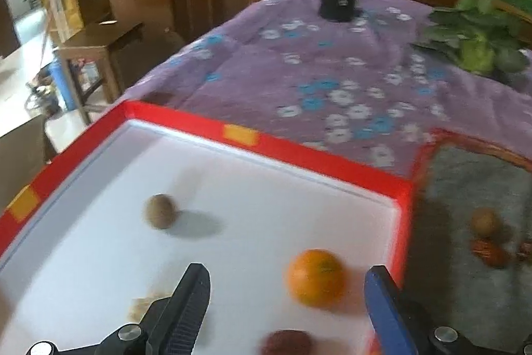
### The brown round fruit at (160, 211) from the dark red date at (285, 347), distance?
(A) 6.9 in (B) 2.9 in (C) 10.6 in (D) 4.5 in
D

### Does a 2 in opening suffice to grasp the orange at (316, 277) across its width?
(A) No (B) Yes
B

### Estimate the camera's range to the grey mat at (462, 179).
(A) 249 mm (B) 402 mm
A

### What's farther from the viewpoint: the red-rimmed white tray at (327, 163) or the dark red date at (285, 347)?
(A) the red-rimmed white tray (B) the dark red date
A

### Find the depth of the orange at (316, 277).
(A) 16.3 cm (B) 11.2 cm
A

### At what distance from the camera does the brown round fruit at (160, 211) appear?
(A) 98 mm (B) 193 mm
B

